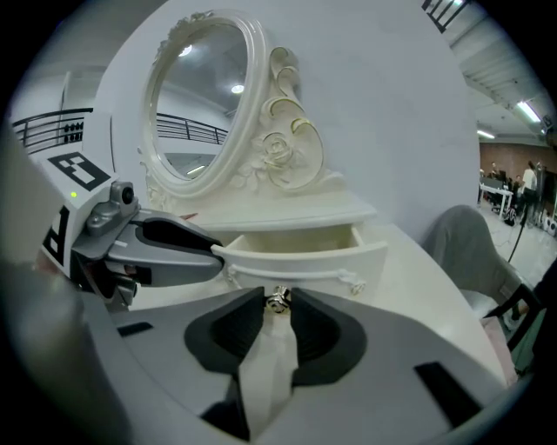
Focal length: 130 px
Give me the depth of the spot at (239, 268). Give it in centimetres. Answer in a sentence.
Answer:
The spot at (239, 268) has a depth from the camera of 12.0 centimetres.
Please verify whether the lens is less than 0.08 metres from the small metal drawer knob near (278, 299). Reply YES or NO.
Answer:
NO
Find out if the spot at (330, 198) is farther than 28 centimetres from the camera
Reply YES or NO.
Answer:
NO
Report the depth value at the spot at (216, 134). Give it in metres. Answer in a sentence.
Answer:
Along the camera's viewing axis, the spot at (216, 134) is 3.778 metres out.
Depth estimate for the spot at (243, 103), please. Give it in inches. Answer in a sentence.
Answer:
In this image, the depth of the spot at (243, 103) is roughly 8.0 inches.
